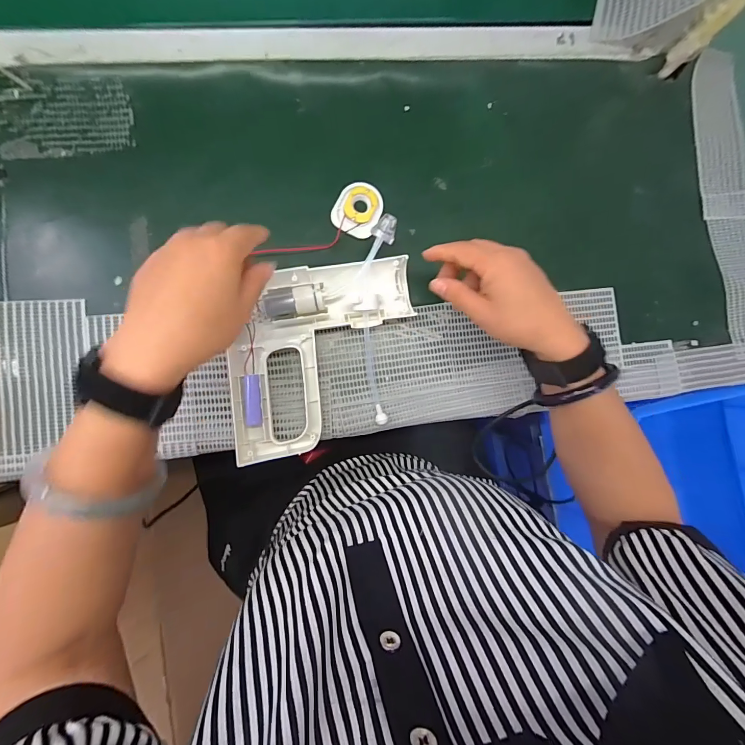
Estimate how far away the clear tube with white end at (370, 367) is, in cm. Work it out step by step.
Edge pixels: (363, 326), (382, 426)
Actual span: about 10.7 cm
Span in the image = sqrt((382 - 363)^2 + (426 - 326)^2) = 102 px
Focal length: about 380 px
Depth = focal length * actual span / span in the image = 380 * 10.7 / 102 = 39.9 cm
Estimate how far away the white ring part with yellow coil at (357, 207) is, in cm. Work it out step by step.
Edge pixels: (370, 184), (346, 234)
Actual span: about 6.1 cm
Span in the image = sqrt((370 - 346)^2 + (234 - 184)^2) = 55 px
Depth = focal length * actual span / span in the image = 380 * 6.1 / 55 = 42.1 cm
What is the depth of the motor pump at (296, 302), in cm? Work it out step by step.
Edge pixels: (260, 306), (323, 298)
Actual span: about 6.3 cm
Span in the image = sqrt((323 - 260)^2 + (306 - 298)^2) = 64 px
Depth = focal length * actual span / span in the image = 380 * 6.3 / 64 = 37.4 cm
